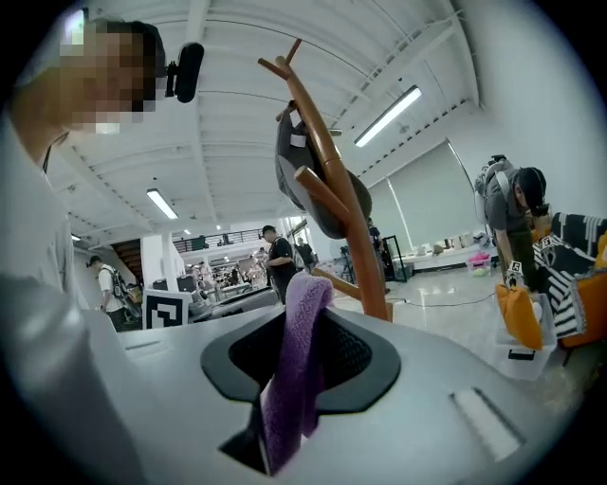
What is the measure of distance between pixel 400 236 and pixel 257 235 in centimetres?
411.1

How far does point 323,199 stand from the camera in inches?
5.92

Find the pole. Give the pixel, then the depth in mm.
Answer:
(351,227), 179 mm

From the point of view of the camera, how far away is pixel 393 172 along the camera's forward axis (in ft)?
9.82

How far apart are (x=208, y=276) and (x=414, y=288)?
16.759ft

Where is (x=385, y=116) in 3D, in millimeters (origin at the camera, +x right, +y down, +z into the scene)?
(1006, -1510, 1331)

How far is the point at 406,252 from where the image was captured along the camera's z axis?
3082mm

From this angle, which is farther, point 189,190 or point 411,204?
point 411,204

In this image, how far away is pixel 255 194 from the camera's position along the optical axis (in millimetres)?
3301

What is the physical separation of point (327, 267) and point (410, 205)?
9.749ft

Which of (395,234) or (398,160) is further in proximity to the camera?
(395,234)

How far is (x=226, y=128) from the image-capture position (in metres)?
1.41

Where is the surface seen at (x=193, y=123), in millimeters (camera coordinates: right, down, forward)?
(-1187, -1204, 1045)

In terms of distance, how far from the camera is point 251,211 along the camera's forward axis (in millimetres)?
4155

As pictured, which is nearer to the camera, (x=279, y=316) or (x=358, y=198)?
(x=279, y=316)

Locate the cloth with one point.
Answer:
[296,360]

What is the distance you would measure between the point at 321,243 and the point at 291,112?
15.567ft

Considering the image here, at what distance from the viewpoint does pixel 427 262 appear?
8.289 feet

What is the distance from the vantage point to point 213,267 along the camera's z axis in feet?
12.74
